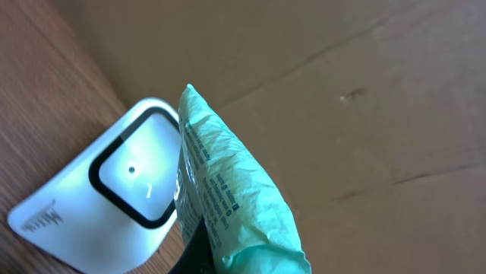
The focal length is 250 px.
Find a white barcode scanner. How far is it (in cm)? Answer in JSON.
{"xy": [96, 218], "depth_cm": 16.3}
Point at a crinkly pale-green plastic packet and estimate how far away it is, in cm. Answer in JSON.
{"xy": [226, 192], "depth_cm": 7.1}
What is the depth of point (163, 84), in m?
0.27
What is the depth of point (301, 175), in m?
0.26
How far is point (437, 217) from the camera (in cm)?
23.0
